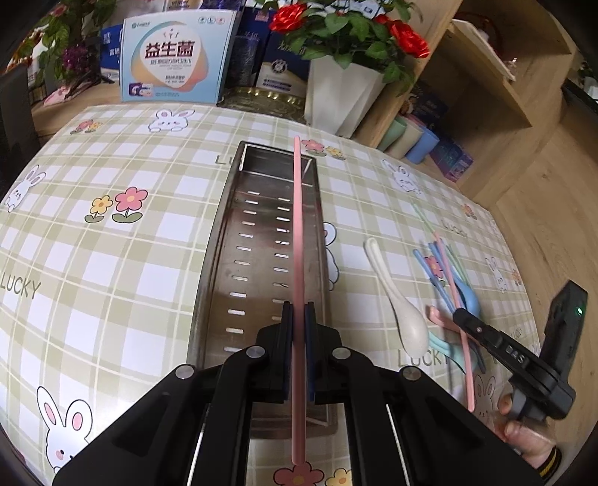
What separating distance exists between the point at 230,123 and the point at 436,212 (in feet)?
1.388

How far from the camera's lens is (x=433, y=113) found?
0.596 m

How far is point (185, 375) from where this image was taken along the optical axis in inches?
2.52

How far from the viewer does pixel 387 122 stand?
39.7 cm

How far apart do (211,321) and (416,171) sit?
0.529m

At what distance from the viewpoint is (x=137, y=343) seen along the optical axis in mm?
137

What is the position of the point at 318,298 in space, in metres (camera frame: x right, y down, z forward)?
(0.016, 0.038, 0.174)

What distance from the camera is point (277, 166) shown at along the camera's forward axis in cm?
27.7

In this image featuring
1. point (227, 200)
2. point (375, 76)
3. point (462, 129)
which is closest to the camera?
point (227, 200)

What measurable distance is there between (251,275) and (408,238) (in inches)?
9.26

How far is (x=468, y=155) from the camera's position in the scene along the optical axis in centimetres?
55.2

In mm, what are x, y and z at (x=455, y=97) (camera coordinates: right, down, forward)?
(590, -566, 569)

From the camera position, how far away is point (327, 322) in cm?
15.9

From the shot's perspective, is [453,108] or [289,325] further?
[453,108]

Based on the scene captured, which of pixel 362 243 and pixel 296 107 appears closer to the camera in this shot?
pixel 362 243

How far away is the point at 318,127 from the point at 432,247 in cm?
33.9

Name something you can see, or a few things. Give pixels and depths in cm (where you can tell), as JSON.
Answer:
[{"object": "long thin pink chopstick", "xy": [297, 224]}, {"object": "teal spoon", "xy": [443, 346], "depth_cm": 21.8}]

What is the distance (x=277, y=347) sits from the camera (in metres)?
0.086
